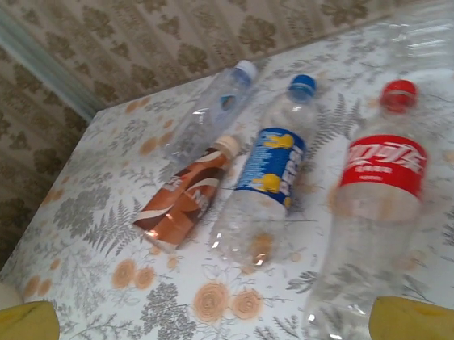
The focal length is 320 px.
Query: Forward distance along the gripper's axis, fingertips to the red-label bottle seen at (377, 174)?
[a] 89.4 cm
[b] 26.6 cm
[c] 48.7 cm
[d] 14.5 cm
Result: d
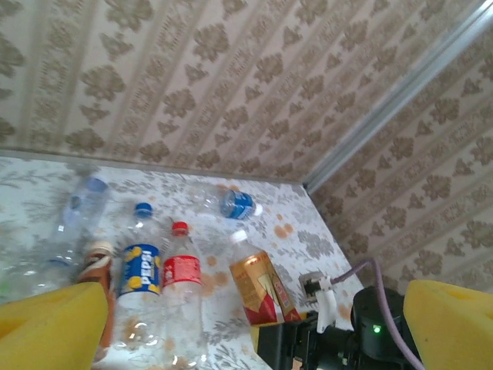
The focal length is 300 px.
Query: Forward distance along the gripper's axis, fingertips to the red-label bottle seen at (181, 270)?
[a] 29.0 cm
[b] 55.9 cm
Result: a
